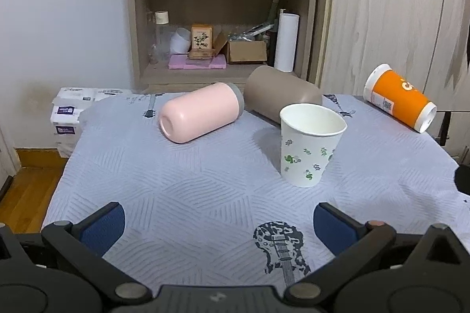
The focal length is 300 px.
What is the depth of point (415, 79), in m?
0.745
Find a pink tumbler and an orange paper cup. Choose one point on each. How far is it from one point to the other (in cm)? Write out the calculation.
Pink tumbler: pixel (200, 112), depth ≈ 38.7 cm
Orange paper cup: pixel (387, 90), depth ≈ 47.2 cm
Offset in the image plane ≈ 33.8 cm
Depth offset = 47.2 − 38.7 = 8.5 cm
Total distance = √(offset in the image plane² + depth offset²) = √(33.8² + 8.5²) = 34.9 cm
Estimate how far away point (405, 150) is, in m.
0.400
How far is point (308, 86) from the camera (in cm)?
40.6
